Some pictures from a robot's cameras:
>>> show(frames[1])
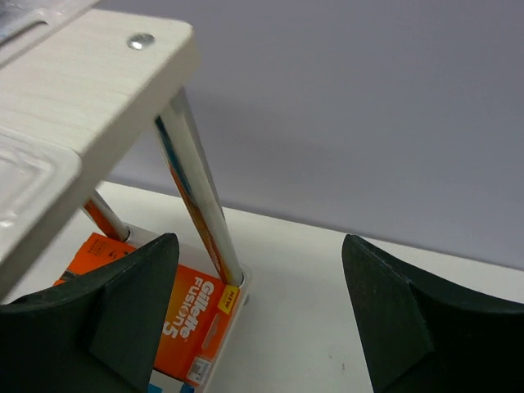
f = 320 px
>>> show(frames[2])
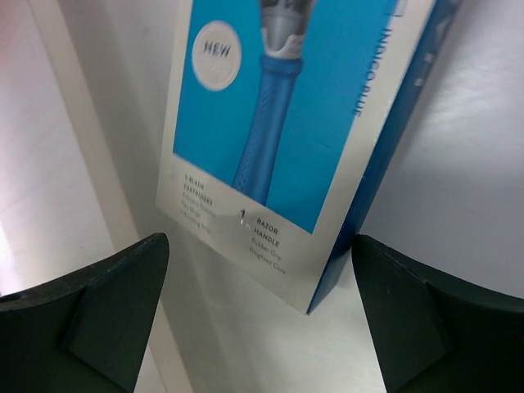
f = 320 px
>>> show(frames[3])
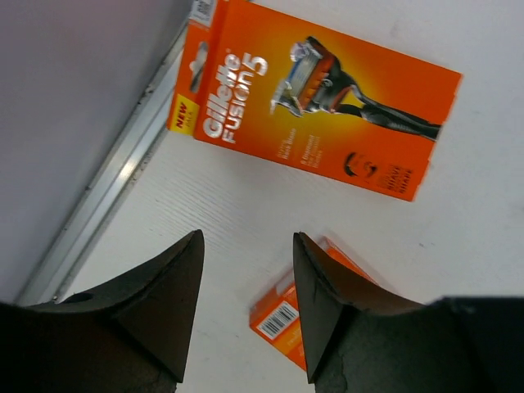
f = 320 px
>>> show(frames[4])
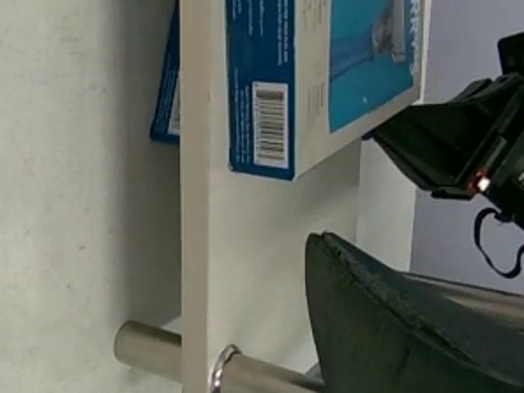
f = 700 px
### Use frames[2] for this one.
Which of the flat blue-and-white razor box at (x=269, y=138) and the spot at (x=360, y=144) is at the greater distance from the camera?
The flat blue-and-white razor box at (x=269, y=138) is farther.

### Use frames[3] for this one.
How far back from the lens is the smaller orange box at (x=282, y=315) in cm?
The smaller orange box at (x=282, y=315) sits about 26.9 cm away.

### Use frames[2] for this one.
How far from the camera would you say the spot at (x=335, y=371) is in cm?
The camera is 18.9 cm from the spot at (x=335, y=371).

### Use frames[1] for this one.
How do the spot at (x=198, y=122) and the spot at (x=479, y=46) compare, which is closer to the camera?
The spot at (x=479, y=46) is the nearer one.

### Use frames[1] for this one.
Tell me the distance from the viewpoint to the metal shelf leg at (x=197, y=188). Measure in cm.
Around 21.2 cm.

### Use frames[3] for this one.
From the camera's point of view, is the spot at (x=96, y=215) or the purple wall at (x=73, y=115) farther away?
The spot at (x=96, y=215) sits farther back.

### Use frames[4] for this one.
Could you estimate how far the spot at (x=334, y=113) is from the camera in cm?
The camera is 34.8 cm from the spot at (x=334, y=113).

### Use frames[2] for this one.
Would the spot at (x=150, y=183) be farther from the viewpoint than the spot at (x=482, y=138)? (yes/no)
Yes.

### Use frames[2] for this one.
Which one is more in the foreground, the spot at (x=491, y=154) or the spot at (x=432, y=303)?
Going with the spot at (x=432, y=303).

